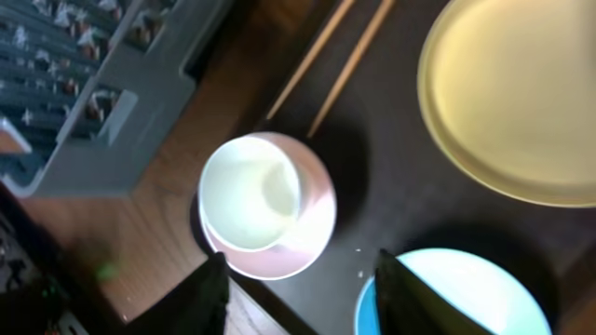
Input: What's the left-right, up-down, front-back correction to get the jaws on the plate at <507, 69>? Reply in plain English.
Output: That's 16.3 cm right, 4.3 cm up and 17.0 cm forward.
